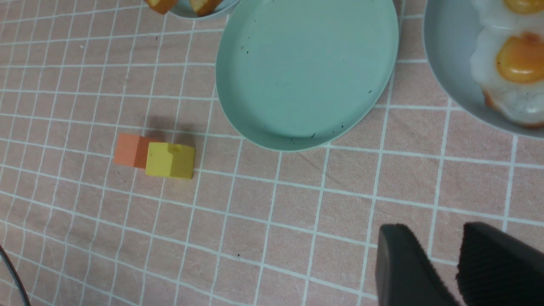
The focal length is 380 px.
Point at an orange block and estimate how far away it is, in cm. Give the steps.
Pixel: (131, 150)
Edge pixels: (133, 166), (139, 136)
Size in the image = √((139 - 133)² + (166 - 136)²) = 31 px
Real size ≈ 3.4 cm
Distance from the camera = focal length × real size / size in the image = 380 × 3.4 / 31 = 41.7 cm
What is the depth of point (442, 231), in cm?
29.8
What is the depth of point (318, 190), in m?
0.350
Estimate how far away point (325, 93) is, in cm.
36.0
